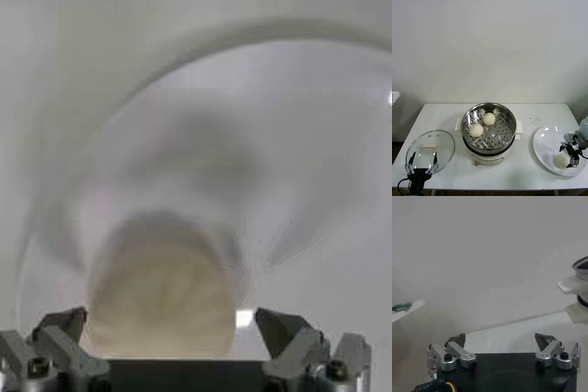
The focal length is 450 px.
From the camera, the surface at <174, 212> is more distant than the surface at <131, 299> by 4 cm.
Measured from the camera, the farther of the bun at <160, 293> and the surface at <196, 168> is the surface at <196, 168>.
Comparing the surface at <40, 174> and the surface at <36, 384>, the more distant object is the surface at <40, 174>.
